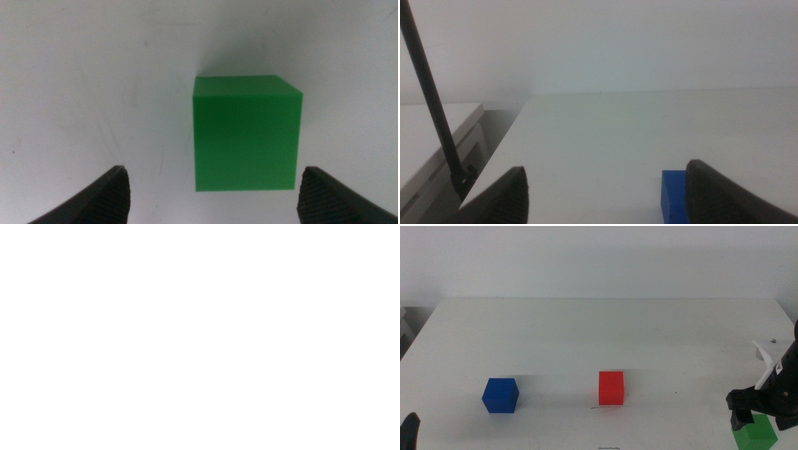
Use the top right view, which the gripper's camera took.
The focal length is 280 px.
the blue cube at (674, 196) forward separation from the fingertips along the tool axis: 12 centimeters
